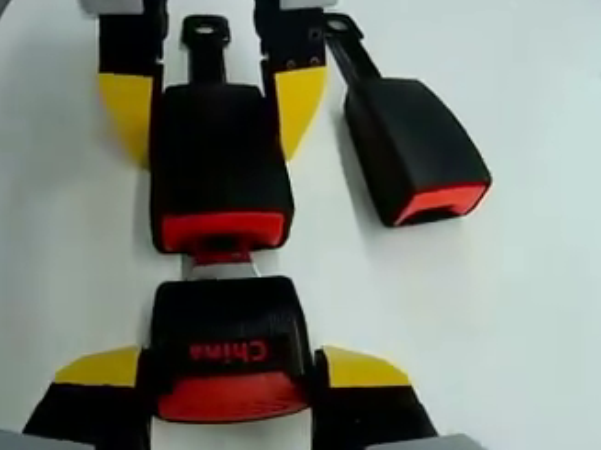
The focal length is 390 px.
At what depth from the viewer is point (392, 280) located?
0.162 m

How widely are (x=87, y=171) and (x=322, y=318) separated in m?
0.118

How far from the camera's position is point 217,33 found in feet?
0.648

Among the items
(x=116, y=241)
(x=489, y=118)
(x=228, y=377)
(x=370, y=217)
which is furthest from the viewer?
(x=489, y=118)

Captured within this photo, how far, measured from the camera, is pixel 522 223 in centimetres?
19.9

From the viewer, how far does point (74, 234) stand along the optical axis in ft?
0.450

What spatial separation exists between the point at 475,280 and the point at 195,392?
134 mm

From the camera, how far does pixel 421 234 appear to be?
0.177m

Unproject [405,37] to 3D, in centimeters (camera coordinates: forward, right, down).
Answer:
(24.3, 7.9, -12.6)

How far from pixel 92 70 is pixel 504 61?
30.0cm

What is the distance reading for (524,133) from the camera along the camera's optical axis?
0.235 m

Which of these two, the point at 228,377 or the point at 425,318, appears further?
the point at 425,318

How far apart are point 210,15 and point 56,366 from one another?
0.672 ft

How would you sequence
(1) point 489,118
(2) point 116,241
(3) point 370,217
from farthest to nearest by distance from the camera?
(1) point 489,118 → (3) point 370,217 → (2) point 116,241

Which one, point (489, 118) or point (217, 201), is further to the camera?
point (489, 118)

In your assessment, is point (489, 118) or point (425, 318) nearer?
point (425, 318)

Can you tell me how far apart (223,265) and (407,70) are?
0.172 m

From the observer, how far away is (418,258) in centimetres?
17.1

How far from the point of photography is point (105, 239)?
140mm

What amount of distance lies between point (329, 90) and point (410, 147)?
0.225 feet

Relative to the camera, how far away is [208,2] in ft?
0.735

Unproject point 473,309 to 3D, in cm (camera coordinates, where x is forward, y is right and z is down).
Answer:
(16.5, 8.1, 3.9)

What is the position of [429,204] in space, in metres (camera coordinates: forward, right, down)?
(0.158, 0.055, -0.007)
